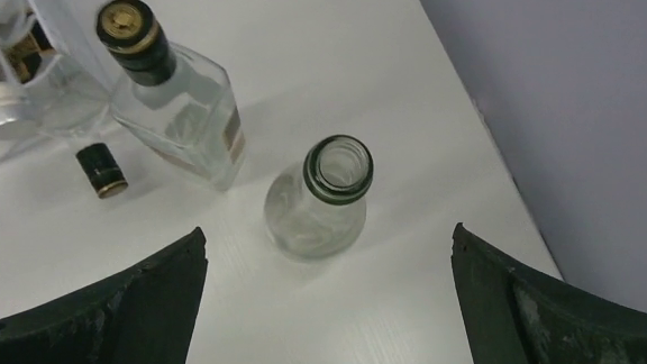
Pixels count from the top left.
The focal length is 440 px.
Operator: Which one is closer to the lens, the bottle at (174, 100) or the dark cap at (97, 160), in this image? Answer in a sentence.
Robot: Looking at the bottle at (174, 100) and the dark cap at (97, 160), the camera sits closer to the bottle.
